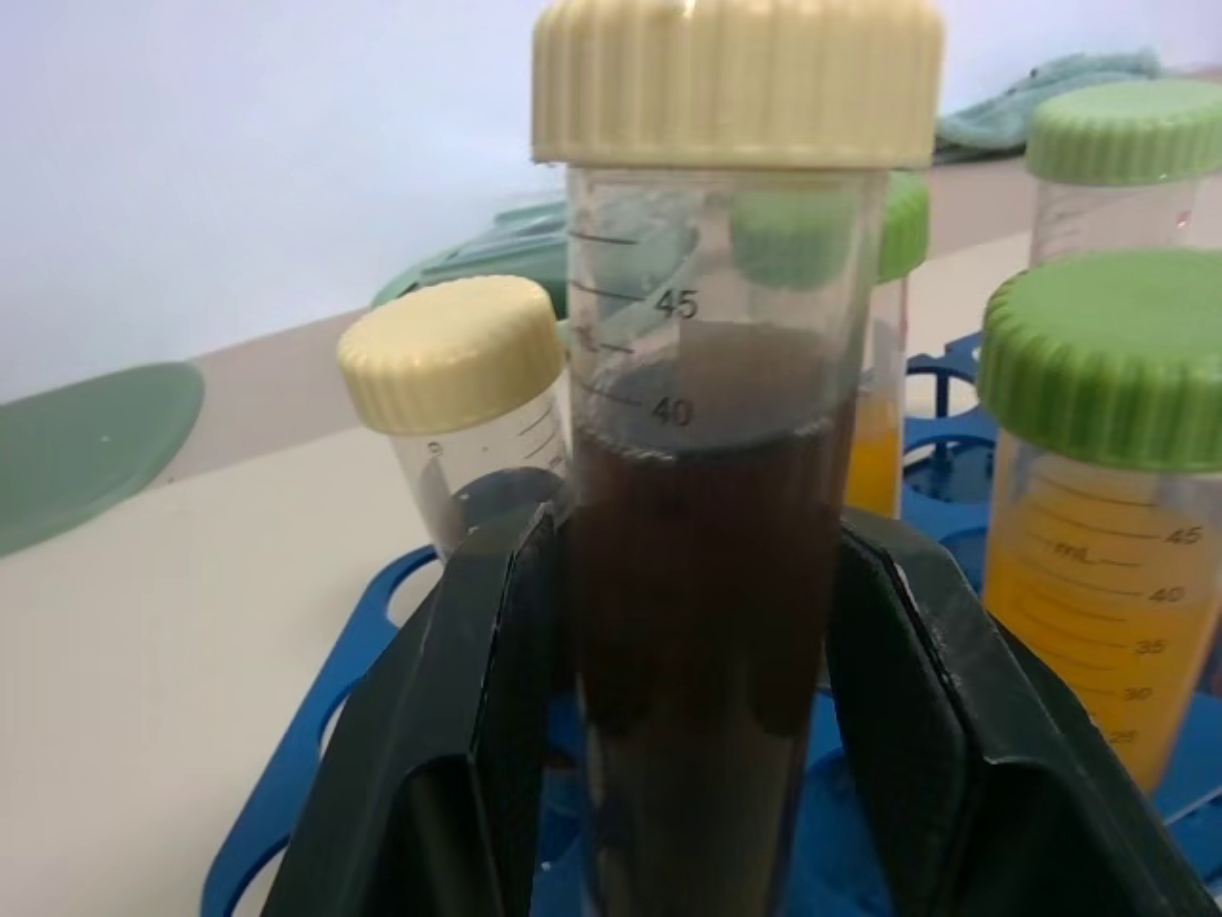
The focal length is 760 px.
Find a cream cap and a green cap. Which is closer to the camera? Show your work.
Cream cap: at (461, 352), depth: about 11.1 cm
Green cap: at (1100, 354), depth: about 7.6 cm
Compare the depths: 7.6 < 11.1
Closer to the camera: green cap
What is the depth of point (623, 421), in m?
0.069
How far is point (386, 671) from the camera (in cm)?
6.7
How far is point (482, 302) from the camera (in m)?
0.124
